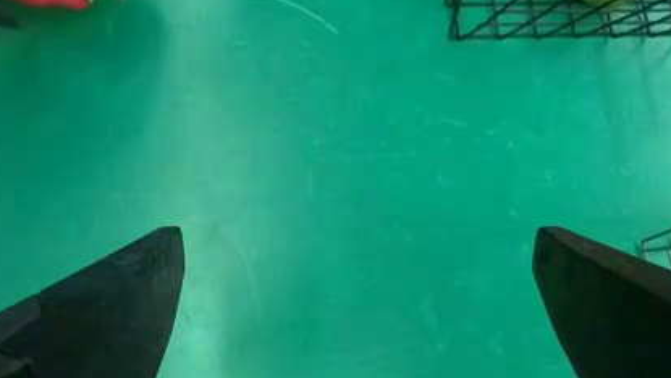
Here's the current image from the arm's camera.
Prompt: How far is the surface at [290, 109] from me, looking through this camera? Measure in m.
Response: 0.347 m

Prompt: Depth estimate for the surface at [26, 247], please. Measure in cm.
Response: 31.6 cm

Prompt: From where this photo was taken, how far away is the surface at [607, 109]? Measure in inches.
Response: 14.5 in

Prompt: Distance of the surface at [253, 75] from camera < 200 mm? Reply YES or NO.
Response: NO

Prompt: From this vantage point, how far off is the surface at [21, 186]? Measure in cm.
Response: 32.3 cm

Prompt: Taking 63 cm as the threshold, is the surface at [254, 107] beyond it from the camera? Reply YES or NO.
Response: NO

